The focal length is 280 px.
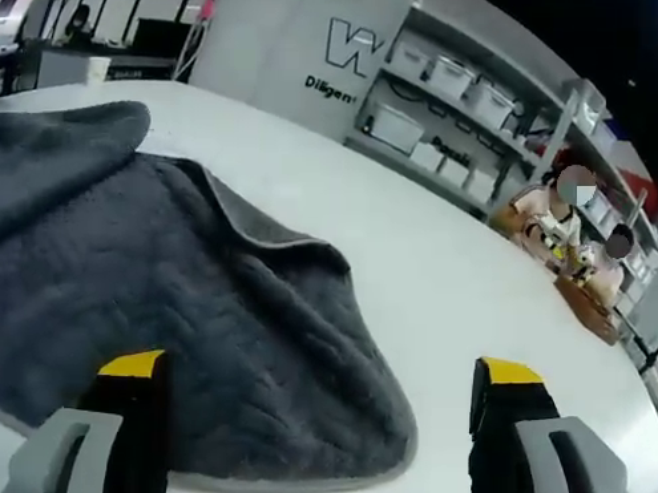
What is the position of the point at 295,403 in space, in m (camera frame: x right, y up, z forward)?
(-0.018, -0.092, 0.146)

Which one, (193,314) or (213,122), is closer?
(193,314)

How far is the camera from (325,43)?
2.10 meters

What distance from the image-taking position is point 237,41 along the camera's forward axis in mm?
2048

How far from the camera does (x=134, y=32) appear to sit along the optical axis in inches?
94.76

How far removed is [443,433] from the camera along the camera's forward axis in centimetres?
16.9

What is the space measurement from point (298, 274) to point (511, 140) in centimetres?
216.0

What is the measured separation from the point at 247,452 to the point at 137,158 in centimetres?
32.8

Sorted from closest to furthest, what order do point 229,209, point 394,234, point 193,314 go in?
point 193,314 → point 229,209 → point 394,234

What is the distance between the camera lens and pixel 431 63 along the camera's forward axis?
172.3 cm

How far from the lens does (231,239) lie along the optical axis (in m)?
0.21

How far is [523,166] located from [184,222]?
3.02 meters

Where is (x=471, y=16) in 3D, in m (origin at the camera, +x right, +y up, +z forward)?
(1.408, 2.144, 1.746)

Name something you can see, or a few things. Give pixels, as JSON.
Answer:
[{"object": "bench", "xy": [586, 311]}]

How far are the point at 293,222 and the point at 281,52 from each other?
2560mm

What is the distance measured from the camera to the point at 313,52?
2147 millimetres

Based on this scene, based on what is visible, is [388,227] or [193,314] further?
[388,227]

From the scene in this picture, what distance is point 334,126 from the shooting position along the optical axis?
8.072ft
